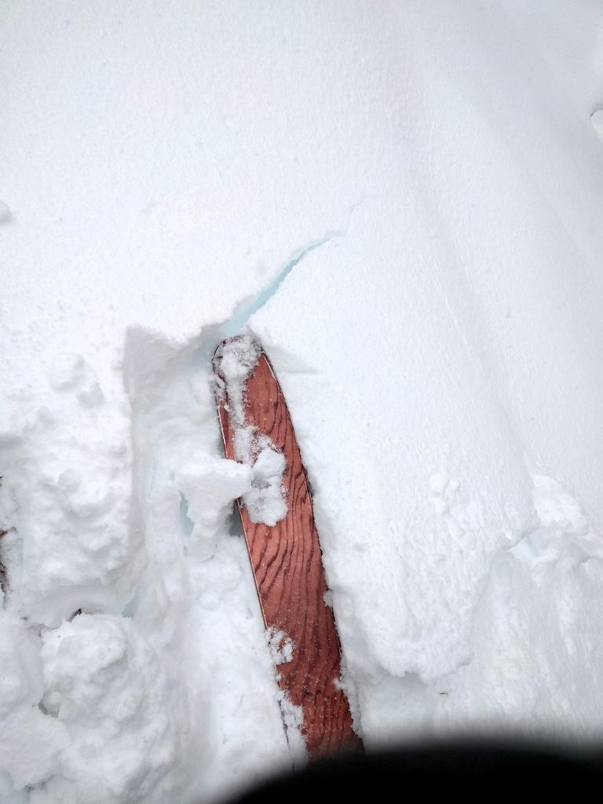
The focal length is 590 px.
The wooden ski at (x=294, y=573) measures 9.3 cm across.
The photo places the wooden ski at (x=294, y=573) at a depth of 84.2 cm.
